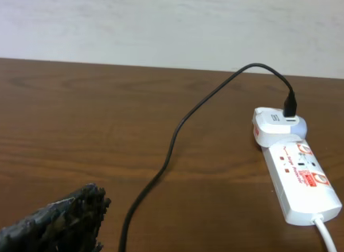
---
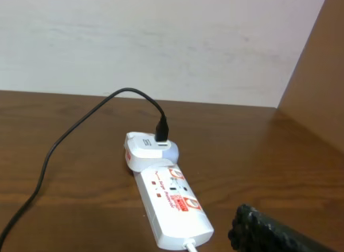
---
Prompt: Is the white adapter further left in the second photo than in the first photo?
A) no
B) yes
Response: B)

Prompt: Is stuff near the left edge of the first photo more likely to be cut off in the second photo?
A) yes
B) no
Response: A)

